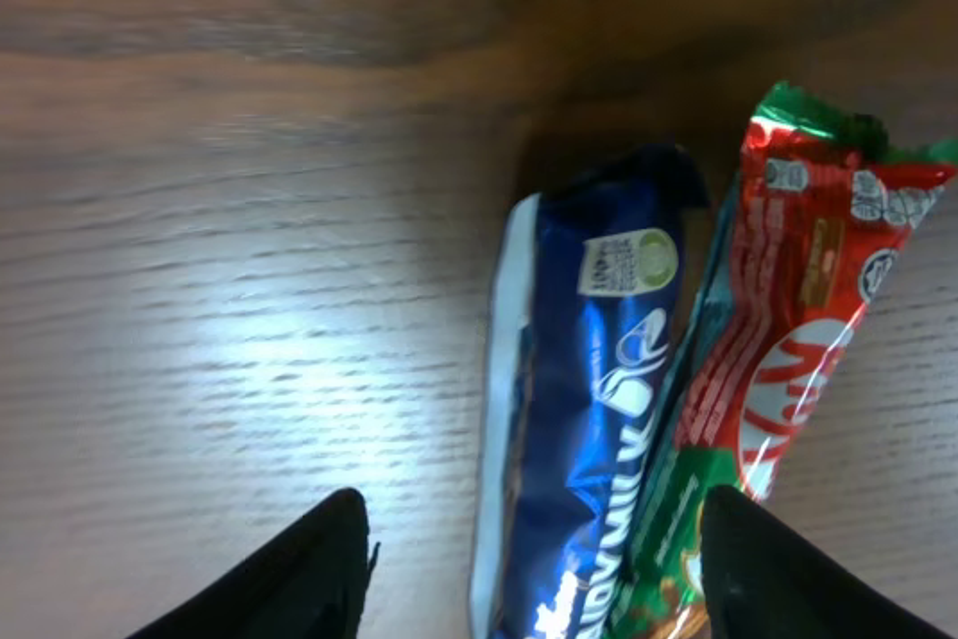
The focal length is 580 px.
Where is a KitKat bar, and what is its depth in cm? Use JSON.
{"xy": [837, 194], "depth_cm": 9.2}
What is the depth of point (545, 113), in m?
0.108
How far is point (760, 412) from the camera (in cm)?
10.4
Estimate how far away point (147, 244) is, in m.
0.113
